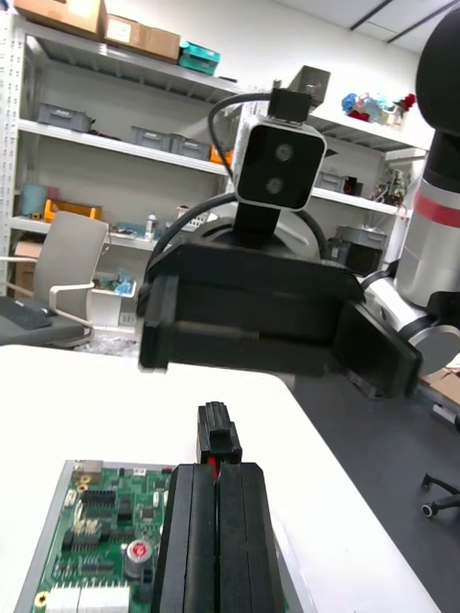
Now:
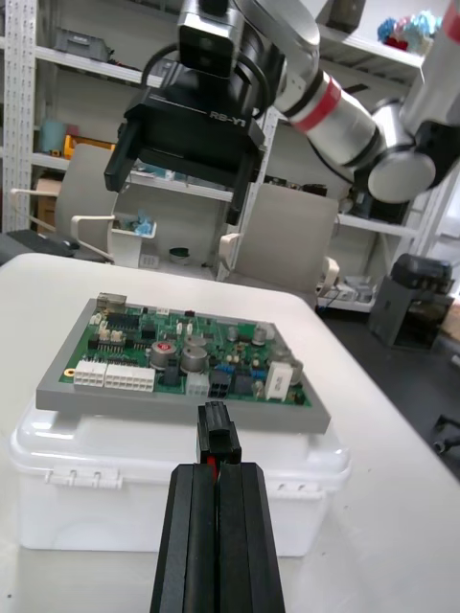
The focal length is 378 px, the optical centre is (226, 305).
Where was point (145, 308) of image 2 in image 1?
[121, 469]
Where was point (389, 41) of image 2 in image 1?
[352, 113]
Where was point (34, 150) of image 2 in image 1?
[14, 214]
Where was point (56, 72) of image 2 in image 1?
[38, 140]
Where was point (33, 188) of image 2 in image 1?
[11, 251]
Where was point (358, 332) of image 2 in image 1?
[340, 384]
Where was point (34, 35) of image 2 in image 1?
[17, 109]
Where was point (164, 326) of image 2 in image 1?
[140, 495]
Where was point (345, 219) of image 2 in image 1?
hidden
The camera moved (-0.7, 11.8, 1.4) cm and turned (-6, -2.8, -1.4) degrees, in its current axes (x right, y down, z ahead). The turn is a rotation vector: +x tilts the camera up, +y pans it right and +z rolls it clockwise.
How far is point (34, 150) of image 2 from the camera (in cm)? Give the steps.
In image 1: (14, 214)
Lens distortion: small
Corrected for the turn = (14, 214) rotated by (6, 2.8, 1.4) degrees = (34, 169)
Parallax in y = 169 - 150 = 19 px
Pixels from centre = 169 - 305 = -136 px
Depth = (focal length · move down - pixels from centre · move ahead) / parallax = (378 · 11.8 - (-136) · 1.4) / 19 = (4460.4 - (-190.4)) / 19 = 4650.8 / 19 = 244.8 cm
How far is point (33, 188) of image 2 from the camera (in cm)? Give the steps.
In image 1: (11, 251)
Lens distortion: small
Corrected for the turn = (11, 251) rotated by (6, 2.8, 1.4) degrees = (32, 207)
Parallax in y = 207 - 188 = 19 px
Pixels from centre = 207 - 305 = -98 px
Depth = (focal length · move down - pixels from centre · move ahead) / parallax = (378 · 11.8 - (-98) · 1.4) / 19 = (4460.4 - (-137.2)) / 19 = 4597.6 / 19 = 242.0 cm
